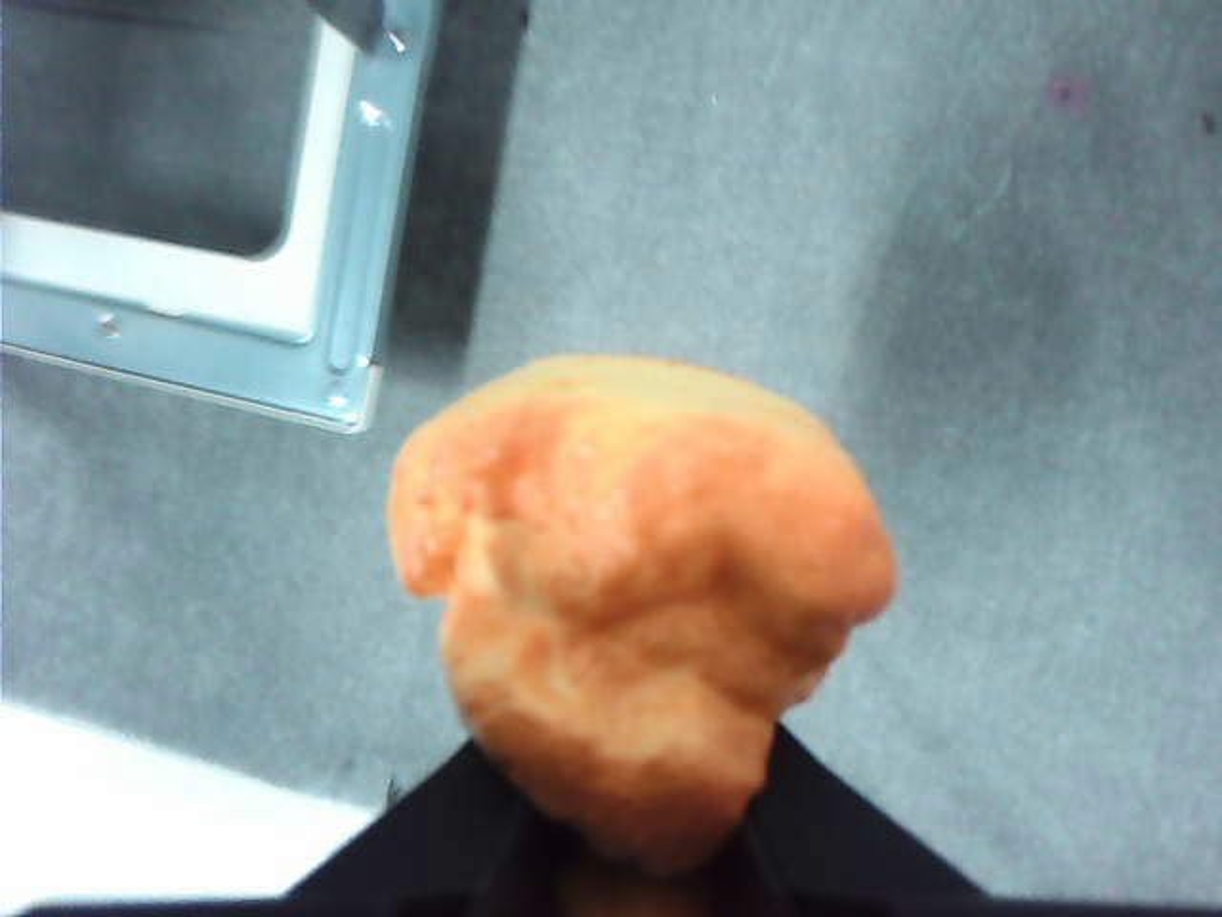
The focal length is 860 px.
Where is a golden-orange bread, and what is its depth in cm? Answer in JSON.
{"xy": [638, 595], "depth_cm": 7.3}
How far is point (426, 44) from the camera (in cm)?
23.7
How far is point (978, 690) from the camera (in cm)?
24.8
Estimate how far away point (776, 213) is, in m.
0.254
